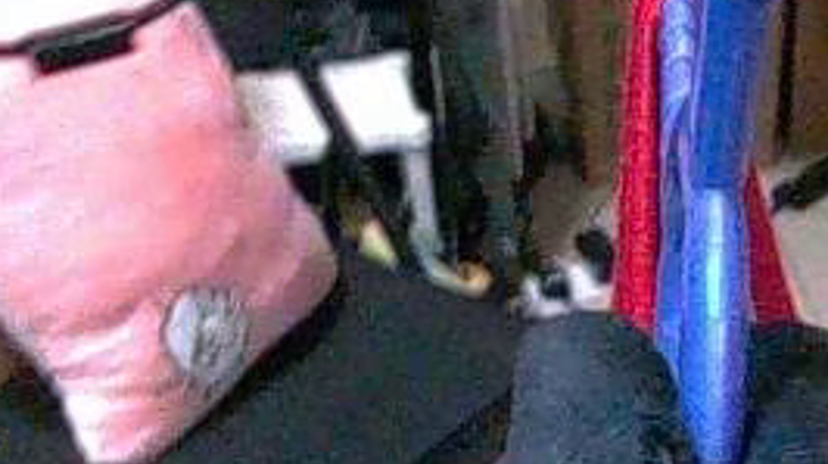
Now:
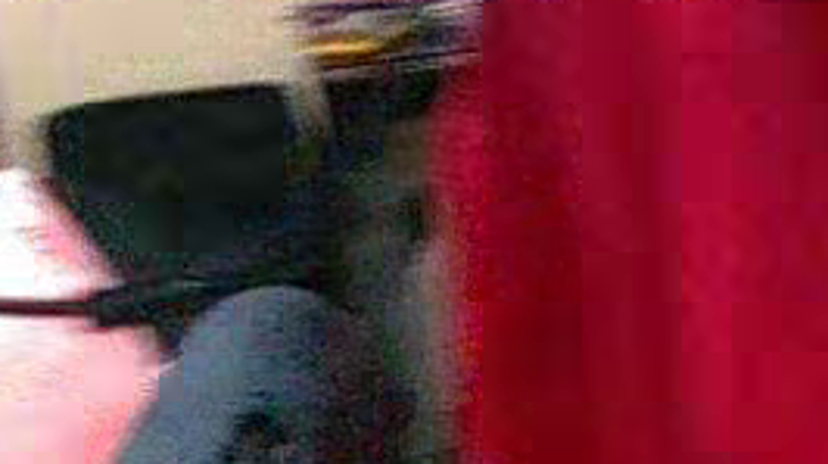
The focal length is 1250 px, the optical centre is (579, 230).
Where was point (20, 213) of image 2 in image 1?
out of view
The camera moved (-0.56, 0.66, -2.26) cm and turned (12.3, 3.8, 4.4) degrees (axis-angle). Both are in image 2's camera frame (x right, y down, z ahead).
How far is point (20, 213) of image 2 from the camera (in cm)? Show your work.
In image 1: out of view, so can't triangulate
Estimated depth: about 91.5 cm
